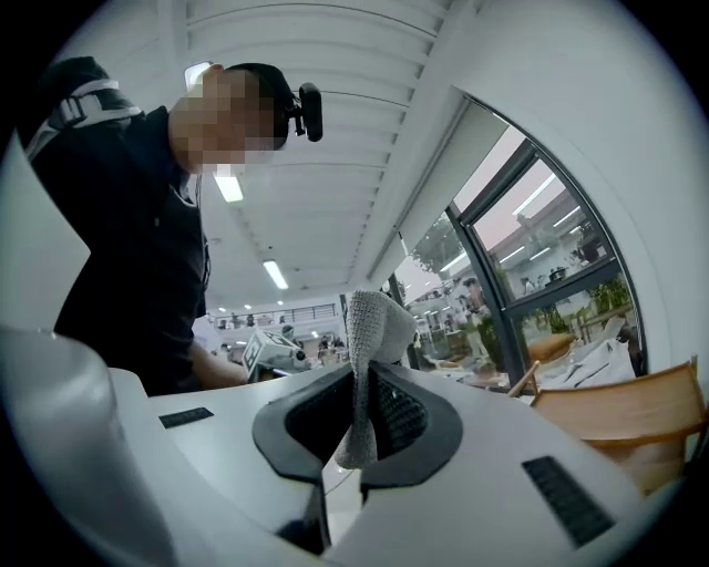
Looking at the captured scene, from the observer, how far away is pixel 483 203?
3.405 feet

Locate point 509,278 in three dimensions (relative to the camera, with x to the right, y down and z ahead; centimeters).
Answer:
(108.5, -2.6, 100.0)

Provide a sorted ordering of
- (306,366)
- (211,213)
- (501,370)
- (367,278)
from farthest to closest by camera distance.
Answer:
(367,278), (211,213), (501,370), (306,366)

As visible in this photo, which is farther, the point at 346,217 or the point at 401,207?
the point at 346,217

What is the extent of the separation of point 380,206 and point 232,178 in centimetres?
169.8

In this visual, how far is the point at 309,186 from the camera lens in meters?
1.760

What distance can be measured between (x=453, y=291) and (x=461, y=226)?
2.165 feet

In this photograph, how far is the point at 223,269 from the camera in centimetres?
259.9

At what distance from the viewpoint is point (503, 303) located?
1.015m

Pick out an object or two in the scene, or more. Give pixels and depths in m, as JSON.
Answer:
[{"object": "grey knitted cloth", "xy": [370, 331], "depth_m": 0.105}]

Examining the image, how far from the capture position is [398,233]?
231.5 cm

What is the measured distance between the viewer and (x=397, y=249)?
2.402 m

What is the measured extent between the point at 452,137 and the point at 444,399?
1792mm

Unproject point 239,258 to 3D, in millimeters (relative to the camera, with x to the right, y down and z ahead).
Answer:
(-2073, -402, 2489)

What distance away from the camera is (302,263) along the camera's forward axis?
3179 millimetres

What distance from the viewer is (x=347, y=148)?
1.441m

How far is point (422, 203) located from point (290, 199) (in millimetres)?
1554

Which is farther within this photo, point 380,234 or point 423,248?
point 380,234
